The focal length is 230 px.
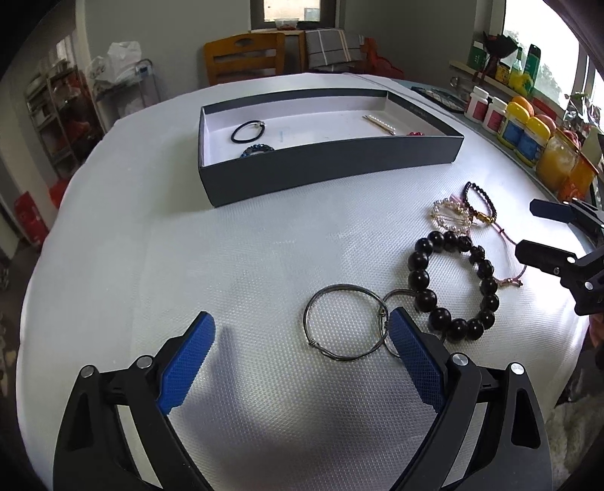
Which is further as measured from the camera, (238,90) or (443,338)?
(238,90)

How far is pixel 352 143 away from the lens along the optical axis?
17.6 cm

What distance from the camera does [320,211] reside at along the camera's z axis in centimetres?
18.0

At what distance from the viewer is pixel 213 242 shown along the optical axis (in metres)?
0.162

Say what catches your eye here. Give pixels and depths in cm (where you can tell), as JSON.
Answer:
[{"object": "black elastic hair tie", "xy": [247, 132]}, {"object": "wooden chair", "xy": [245, 56], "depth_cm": 86.0}, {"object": "slim pearl-studded bar clip", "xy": [379, 124], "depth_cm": 27.7}, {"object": "dark blue beaded bracelet", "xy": [257, 150]}]

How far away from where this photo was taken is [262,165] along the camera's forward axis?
16.6 cm

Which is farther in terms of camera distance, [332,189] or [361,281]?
[332,189]

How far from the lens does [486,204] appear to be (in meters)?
0.197

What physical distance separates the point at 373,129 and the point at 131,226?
0.307m

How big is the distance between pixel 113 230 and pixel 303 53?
119.9cm

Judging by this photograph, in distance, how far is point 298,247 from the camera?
159 millimetres

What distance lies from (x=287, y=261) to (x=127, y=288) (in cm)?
12.4

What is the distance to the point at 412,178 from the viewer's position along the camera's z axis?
0.213m

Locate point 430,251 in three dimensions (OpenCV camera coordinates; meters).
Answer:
(0.090, 0.001, 0.146)

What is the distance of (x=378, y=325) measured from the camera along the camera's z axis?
0.126 metres

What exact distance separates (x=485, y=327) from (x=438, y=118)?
0.266m

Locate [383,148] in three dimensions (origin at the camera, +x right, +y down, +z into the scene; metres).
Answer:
(0.075, -0.093, 0.191)

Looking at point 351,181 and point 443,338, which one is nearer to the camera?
point 443,338
